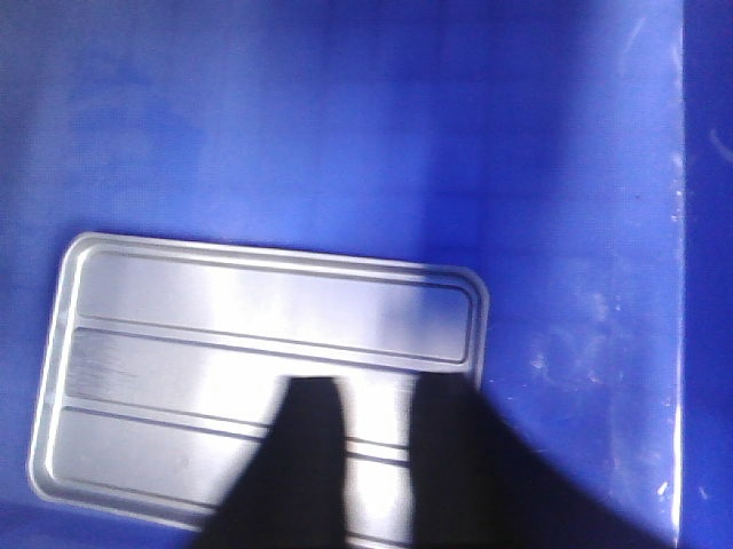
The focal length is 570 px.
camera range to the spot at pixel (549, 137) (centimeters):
30.6
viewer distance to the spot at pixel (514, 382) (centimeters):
28.4
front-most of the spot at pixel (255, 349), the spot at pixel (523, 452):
spot at pixel (523, 452)
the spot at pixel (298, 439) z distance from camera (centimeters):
8.2
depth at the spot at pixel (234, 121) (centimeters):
34.5
